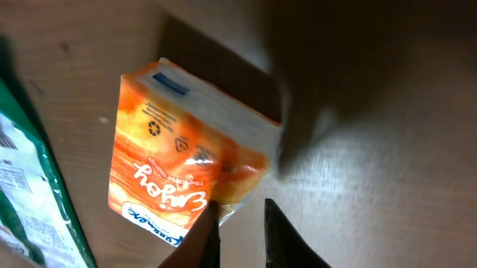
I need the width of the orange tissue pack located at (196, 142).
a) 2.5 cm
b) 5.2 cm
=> b)
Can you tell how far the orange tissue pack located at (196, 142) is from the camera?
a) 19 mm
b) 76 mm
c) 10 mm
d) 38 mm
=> b)
